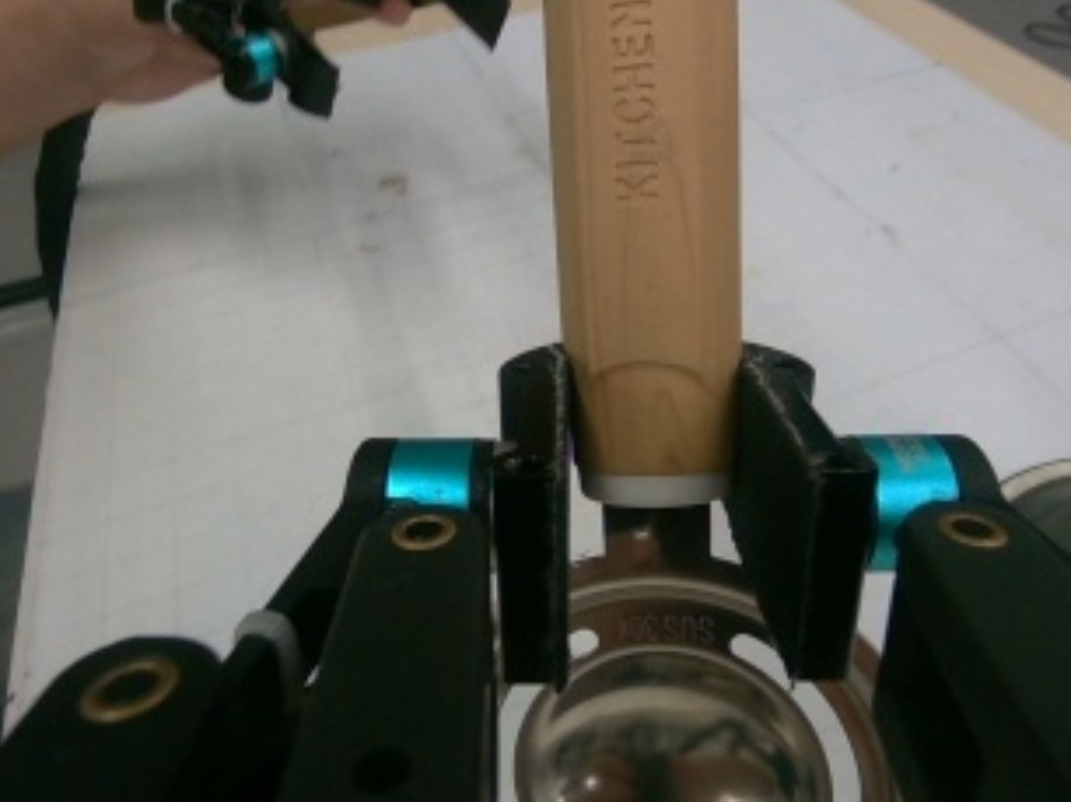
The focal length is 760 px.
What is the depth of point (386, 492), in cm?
7.8
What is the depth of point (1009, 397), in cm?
28.3
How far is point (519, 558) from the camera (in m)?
0.075
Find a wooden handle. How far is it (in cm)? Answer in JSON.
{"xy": [638, 15], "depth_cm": 9.1}
